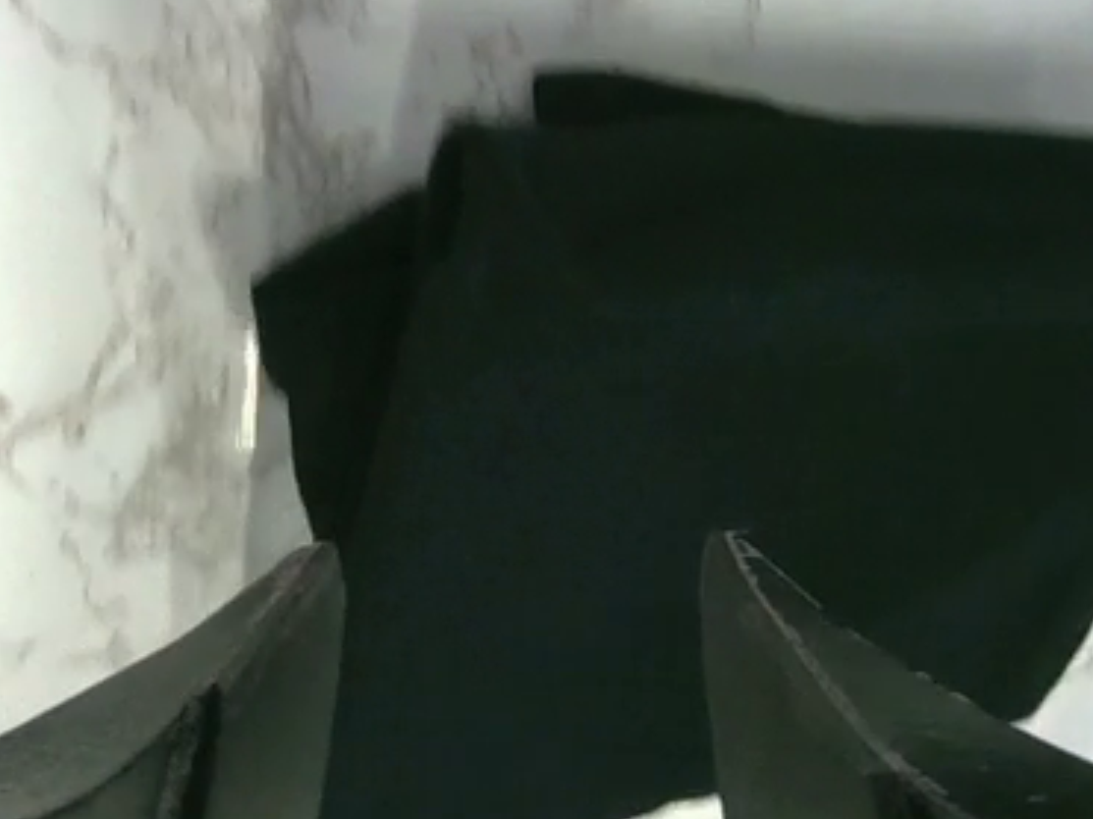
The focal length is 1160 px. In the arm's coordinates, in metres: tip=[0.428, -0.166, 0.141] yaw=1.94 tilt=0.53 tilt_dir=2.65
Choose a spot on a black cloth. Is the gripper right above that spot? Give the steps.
Black cloth: pixel (661, 316)
Going straight down, the gripper lands at: (312, 274)
Gap right in the image ≈ 0.053 m
Gap up in the image ≈ 0.000 m
Image right, in the arm's axes = (cos(yaw), sin(yaw)) = (cos(1.94), sin(1.94)) = (-0.361, 0.933)
Image up, in the arm's axes = (-sin(yaw), cos(yaw)) = (-0.933, -0.361)
Move = gap right × image right + gap up × image up = 0.053 × (-0.361, 0.933) + 0.000 × (-0.933, -0.361) = (-0.019, 0.049) m
New position = tip + move = (0.428, -0.166) + (-0.019, 0.049) = (0.409, -0.117) m
Distance to move = √((-0.019)² + 0.049²) = 0.053 m
Lined up (within 0.02 m)? 0.053 ≥ 0.02, so no
